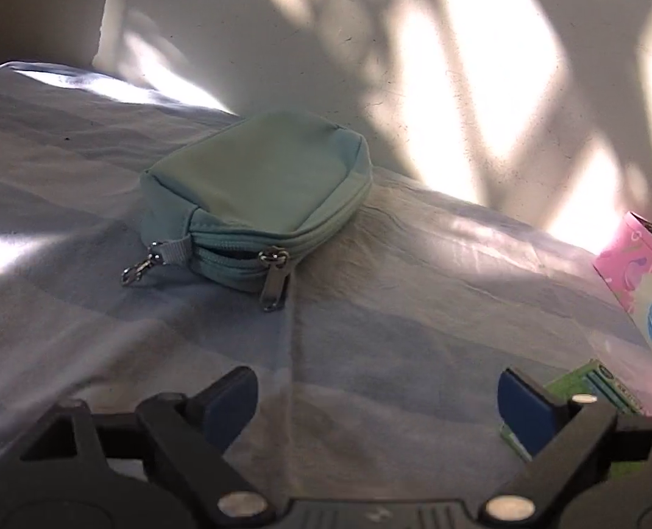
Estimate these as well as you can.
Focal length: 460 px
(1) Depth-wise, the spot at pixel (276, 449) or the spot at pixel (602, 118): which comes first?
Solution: spot at pixel (276, 449)
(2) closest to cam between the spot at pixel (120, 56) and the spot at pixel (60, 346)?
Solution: spot at pixel (60, 346)
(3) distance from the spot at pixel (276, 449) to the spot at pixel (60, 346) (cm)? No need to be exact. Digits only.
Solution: 9
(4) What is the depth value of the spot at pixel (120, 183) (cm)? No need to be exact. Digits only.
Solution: 26
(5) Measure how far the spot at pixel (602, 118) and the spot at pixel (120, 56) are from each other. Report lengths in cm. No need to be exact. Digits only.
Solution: 51
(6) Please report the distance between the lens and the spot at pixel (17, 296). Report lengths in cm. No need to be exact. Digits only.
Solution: 16
